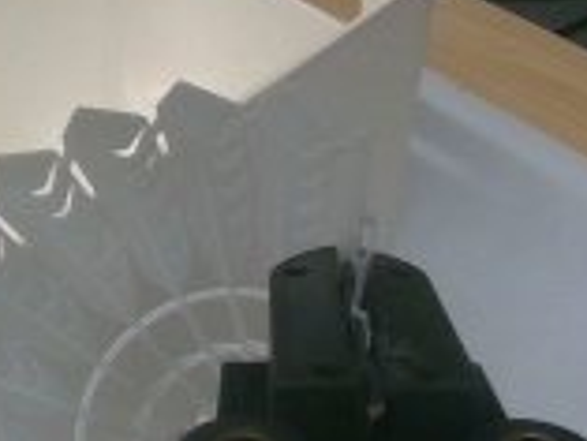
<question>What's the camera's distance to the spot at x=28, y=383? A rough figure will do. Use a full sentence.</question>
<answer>Seen from the camera, the spot at x=28, y=383 lies at a depth of 161 mm.</answer>
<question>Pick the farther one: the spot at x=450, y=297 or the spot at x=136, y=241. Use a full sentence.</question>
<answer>In this photo, of the spot at x=450, y=297 and the spot at x=136, y=241, the more distant one is the spot at x=450, y=297.</answer>
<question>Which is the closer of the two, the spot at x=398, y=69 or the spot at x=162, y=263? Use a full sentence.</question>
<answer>From the camera's viewpoint, the closer of the spot at x=398, y=69 and the spot at x=162, y=263 is the spot at x=162, y=263.</answer>
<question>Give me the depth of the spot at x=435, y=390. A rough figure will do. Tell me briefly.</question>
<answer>The spot at x=435, y=390 is at a depth of 77 mm.</answer>
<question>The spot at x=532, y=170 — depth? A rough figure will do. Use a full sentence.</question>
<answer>In this image, the depth of the spot at x=532, y=170 is roughly 388 mm.</answer>
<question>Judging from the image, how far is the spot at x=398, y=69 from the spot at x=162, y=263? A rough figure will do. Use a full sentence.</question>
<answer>From the spot at x=398, y=69 to the spot at x=162, y=263 it is 112 mm.</answer>
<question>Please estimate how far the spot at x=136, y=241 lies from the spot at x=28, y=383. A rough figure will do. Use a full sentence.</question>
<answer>The direct distance between the spot at x=136, y=241 and the spot at x=28, y=383 works out to 36 mm.</answer>
